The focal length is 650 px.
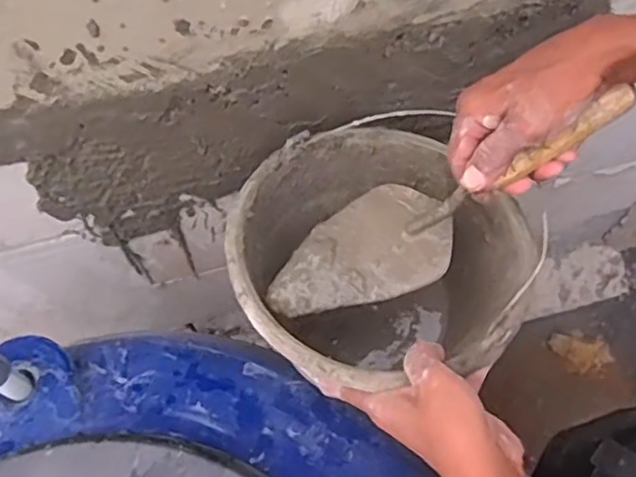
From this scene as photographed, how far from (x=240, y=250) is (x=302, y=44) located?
17.6cm

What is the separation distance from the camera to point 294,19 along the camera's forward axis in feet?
1.640

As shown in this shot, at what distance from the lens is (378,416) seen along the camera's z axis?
0.461 meters

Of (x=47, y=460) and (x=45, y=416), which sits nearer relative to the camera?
(x=47, y=460)

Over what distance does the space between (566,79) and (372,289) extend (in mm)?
208

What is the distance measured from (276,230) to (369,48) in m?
0.182

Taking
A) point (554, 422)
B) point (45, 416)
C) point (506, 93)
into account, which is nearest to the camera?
point (506, 93)

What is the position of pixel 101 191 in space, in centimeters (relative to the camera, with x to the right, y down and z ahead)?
(-21.3, -4.7, 64.0)

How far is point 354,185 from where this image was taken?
635 mm

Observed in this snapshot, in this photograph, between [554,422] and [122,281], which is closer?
[122,281]

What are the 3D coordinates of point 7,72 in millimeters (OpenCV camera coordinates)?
(-224, -120, 469)

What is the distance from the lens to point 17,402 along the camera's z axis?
1.860 feet

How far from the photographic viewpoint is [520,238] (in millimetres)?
553

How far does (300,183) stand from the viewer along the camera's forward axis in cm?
60.4

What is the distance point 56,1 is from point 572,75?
342mm

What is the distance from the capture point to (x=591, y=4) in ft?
1.928

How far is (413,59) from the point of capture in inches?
23.17

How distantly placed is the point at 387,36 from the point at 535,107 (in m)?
0.169

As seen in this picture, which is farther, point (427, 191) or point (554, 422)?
point (554, 422)

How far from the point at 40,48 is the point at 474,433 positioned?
1.296 ft

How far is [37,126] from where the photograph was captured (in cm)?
52.8

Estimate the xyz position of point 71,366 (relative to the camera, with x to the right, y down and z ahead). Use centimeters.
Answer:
(-22.2, 11.5, 58.5)

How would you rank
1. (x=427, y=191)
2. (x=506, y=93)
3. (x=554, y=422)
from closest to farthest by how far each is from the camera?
(x=506, y=93), (x=427, y=191), (x=554, y=422)
